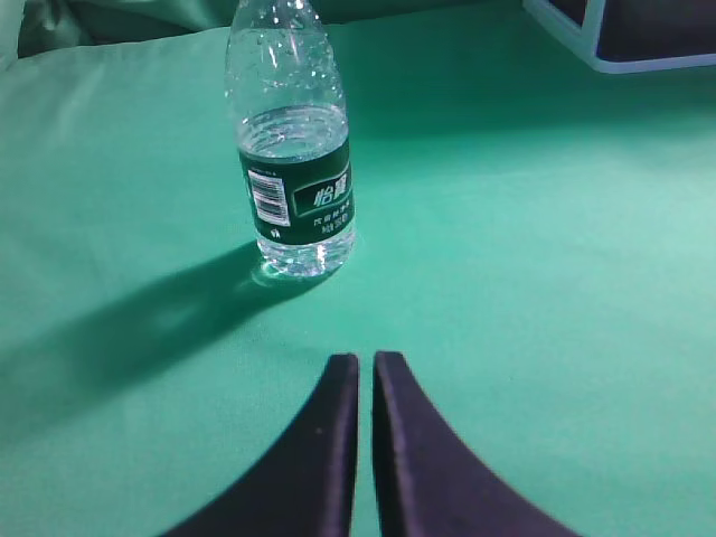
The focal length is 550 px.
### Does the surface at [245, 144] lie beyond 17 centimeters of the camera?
yes

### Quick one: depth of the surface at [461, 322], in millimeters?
296 millimeters

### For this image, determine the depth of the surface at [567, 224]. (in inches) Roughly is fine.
14 inches

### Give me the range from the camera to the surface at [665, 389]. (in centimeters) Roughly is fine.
26 centimeters

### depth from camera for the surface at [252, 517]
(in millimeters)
62 millimeters

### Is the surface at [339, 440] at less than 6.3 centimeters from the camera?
no

